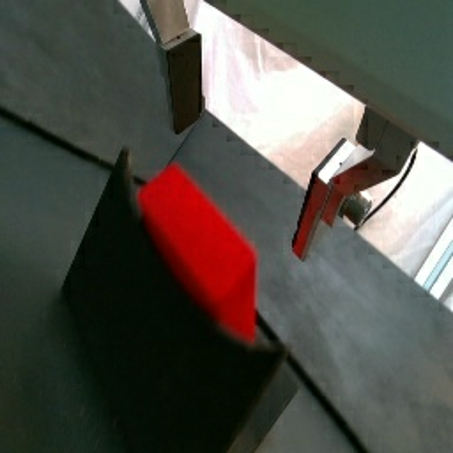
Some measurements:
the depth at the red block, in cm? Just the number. 11.7
